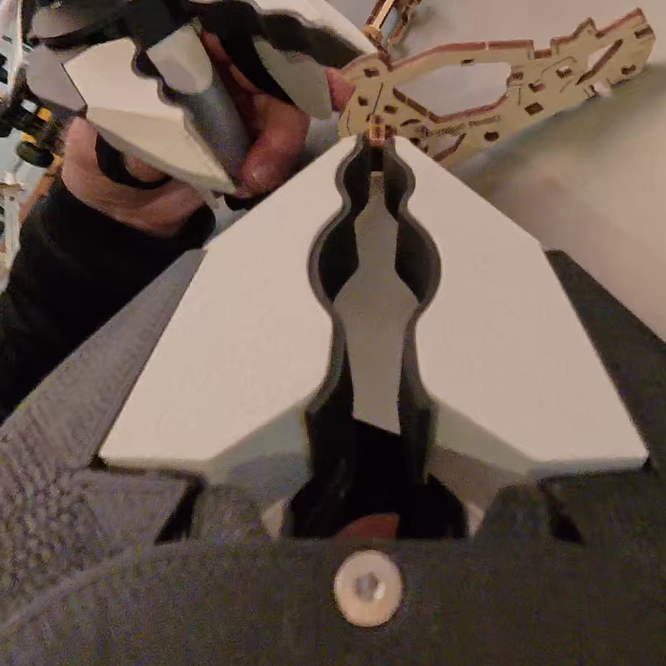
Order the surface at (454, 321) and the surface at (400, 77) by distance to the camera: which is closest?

The closer one is the surface at (454, 321).

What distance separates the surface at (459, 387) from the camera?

The depth is 7.5 cm.

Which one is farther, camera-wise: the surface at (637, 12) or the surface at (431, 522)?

The surface at (431, 522) sits farther back.

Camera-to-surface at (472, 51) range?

It's roughly 13.0 cm from the lens.

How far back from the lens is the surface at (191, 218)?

Close to 33.3 cm.

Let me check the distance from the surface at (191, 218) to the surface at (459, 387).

28.6 cm or so.

